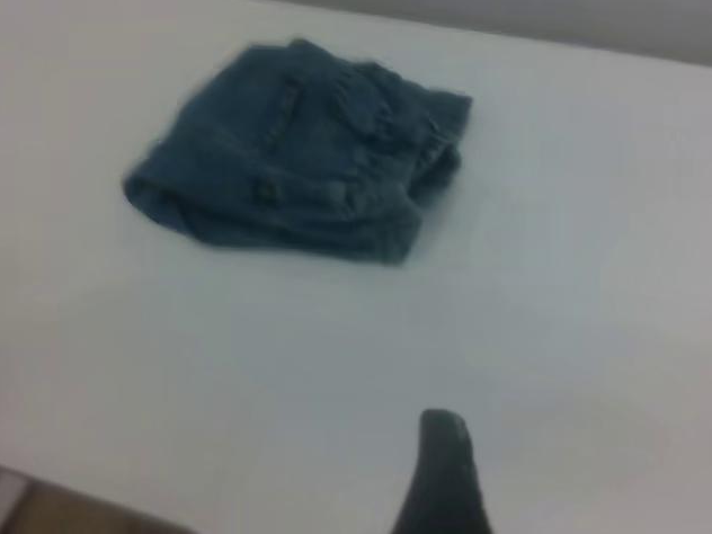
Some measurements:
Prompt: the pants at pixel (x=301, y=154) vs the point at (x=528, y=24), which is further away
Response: The point at (x=528, y=24).

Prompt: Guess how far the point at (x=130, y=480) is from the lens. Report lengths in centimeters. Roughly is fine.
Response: 47 centimeters.

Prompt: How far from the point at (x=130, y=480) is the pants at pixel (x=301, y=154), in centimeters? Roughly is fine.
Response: 29 centimeters.

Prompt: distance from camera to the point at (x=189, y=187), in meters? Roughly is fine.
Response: 0.58 meters.

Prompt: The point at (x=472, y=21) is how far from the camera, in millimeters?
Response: 814 millimeters.

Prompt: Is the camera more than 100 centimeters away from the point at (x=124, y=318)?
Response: No.

